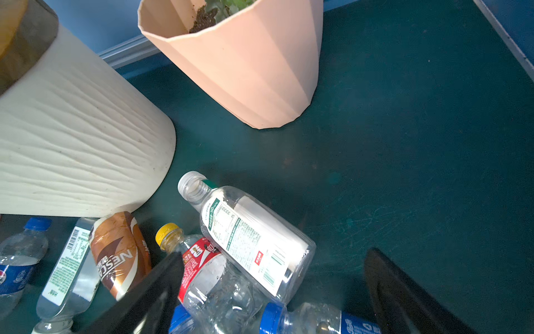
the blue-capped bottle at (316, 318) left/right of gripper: Right.
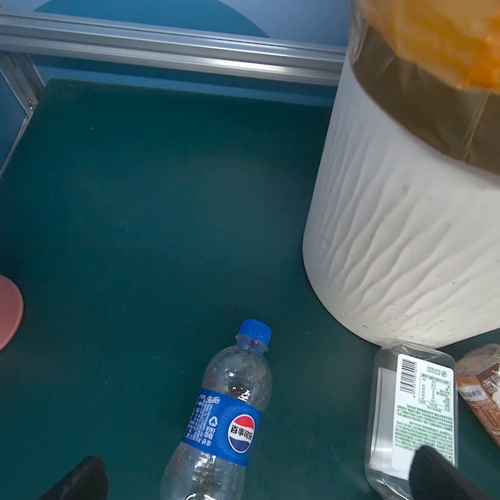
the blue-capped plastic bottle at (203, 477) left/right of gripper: Left.
